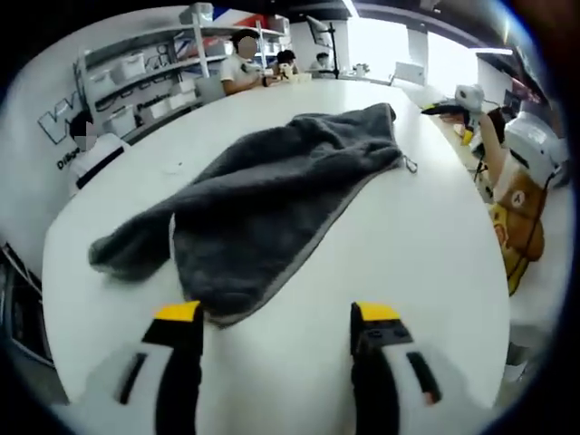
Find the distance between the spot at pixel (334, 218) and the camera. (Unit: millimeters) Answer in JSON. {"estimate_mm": 205}
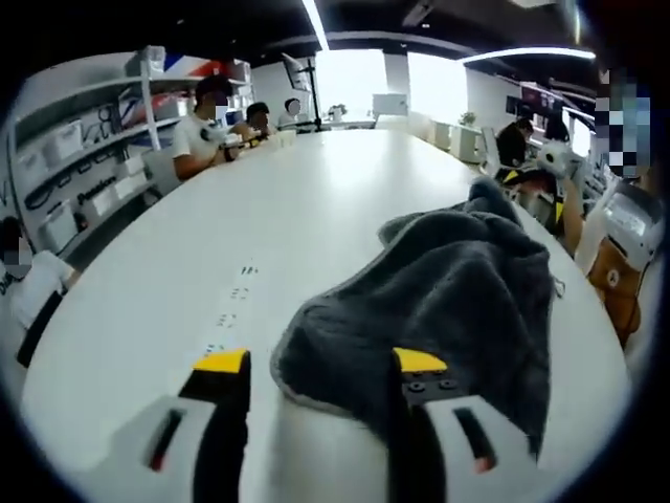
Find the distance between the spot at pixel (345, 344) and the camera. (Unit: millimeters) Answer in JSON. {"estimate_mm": 172}
